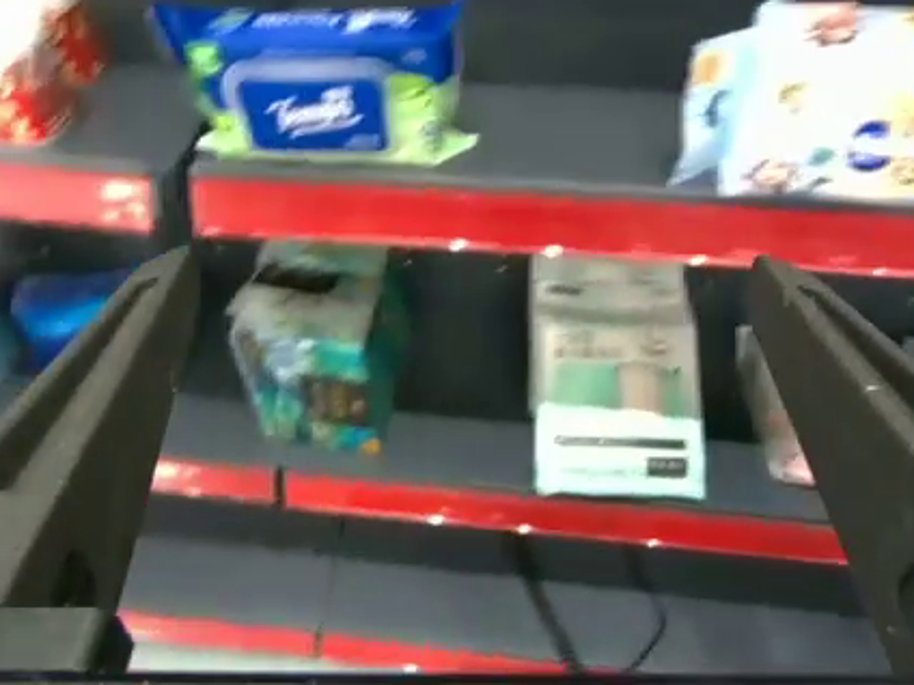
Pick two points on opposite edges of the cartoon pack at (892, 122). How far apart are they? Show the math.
Real size ≈ 11.6 cm
Opposite edges: (891, 200), (895, 6)
Size in pixels = √((895 − 891)² + (200 − 6)²) = 194 px
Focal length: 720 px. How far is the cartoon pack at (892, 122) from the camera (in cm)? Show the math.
Depth = focal length × real size / size in pixels = 720 × 11.6 / 194 = 43.1 cm
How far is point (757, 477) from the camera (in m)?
0.779
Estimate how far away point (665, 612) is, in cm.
102.2
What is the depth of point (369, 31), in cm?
42.9
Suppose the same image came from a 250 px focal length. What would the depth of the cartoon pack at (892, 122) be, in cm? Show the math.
Depth = focal length × real size / size in pixels = 250 × 11.6 / 194 = 14.9 cm
